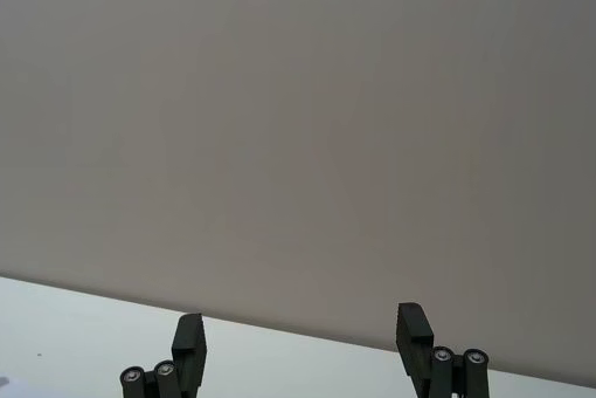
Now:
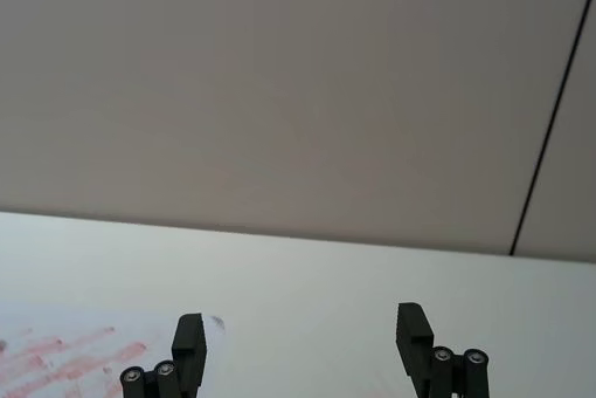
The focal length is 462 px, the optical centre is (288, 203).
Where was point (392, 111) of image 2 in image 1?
[469, 224]
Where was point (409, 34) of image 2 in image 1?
[492, 147]
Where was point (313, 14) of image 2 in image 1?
[389, 123]
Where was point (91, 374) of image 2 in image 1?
out of view
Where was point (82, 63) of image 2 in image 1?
[154, 156]
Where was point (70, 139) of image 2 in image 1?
[135, 225]
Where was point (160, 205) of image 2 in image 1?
[217, 297]
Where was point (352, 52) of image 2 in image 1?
[428, 161]
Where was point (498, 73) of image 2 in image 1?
[594, 192]
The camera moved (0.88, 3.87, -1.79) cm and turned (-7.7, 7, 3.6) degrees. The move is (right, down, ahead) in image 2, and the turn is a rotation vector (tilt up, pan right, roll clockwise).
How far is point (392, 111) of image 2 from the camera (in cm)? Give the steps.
Match in image 1: (469, 224)
Lens distortion: small
Without the rotation = (469, 224) rotated by (7.7, -7, -3.6) degrees = (406, 153)
Shift in y = 153 - 111 = 42 px
Pixels from centre = 153 - 203 = -50 px
Depth = (focal length * move down - pixels from centre * move ahead) / shift = (462 * 3.87 - (-50) * (-1.79)) / 42 = (1787.94 - 89.5) / 42 = 1698.44 / 42 = 40.4 cm
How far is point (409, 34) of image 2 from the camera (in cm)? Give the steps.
Match in image 1: (492, 147)
Lens distortion: small
Without the rotation = (492, 147) rotated by (7.7, -7, -3.6) degrees = (426, 76)
Shift in y = 76 - 34 = 42 px
Pixels from centre = 76 - 203 = -127 px
Depth = (focal length * move down - pixels from centre * move ahead) / shift = (462 * 3.87 - (-127) * (-1.79)) / 42 = (1787.94 - 227.33) / 42 = 1560.61 / 42 = 37.2 cm
